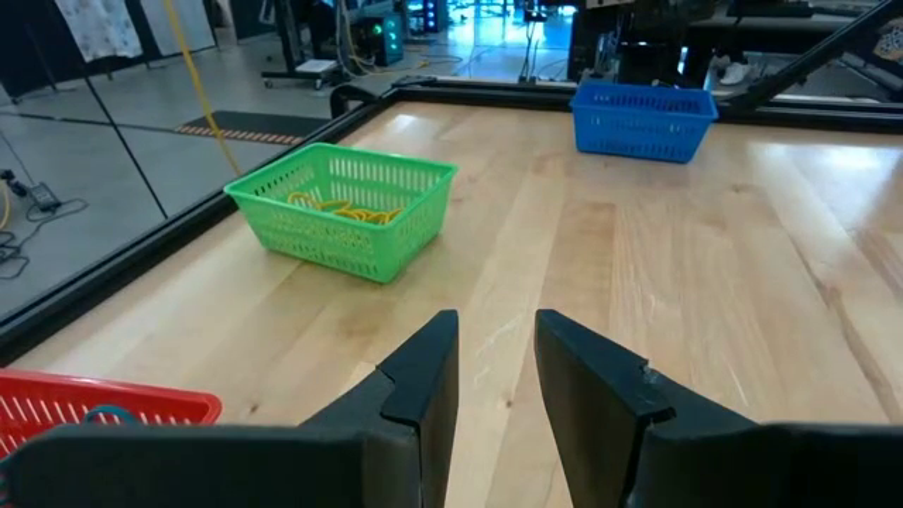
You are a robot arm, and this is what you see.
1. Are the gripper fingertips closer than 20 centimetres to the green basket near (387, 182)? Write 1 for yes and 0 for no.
0
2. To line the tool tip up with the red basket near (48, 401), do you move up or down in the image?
down
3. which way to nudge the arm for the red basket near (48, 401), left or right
left
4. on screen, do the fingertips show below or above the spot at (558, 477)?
above
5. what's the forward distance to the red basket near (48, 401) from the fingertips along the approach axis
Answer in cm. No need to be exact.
7 centimetres
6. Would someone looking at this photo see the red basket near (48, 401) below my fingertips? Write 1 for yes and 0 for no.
1
